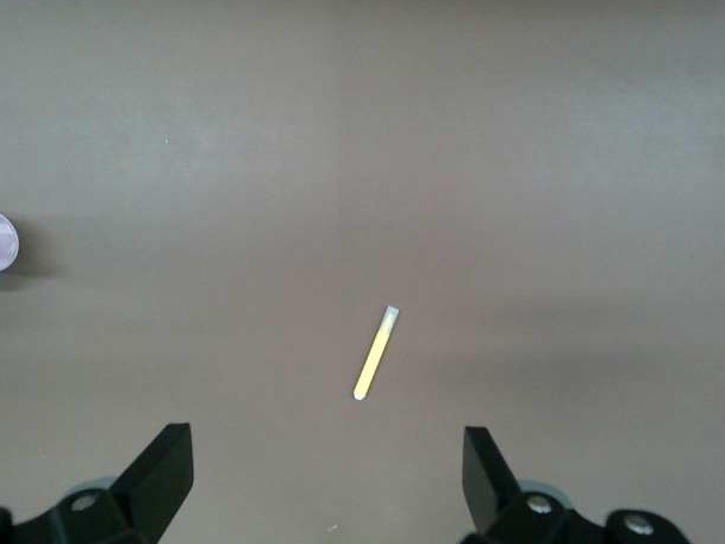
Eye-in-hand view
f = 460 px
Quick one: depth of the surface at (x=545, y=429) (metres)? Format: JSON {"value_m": 0.62}
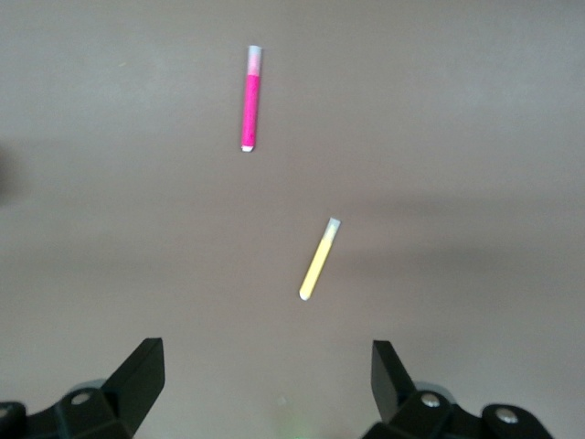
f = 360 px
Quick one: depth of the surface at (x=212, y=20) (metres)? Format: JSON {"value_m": 0.44}
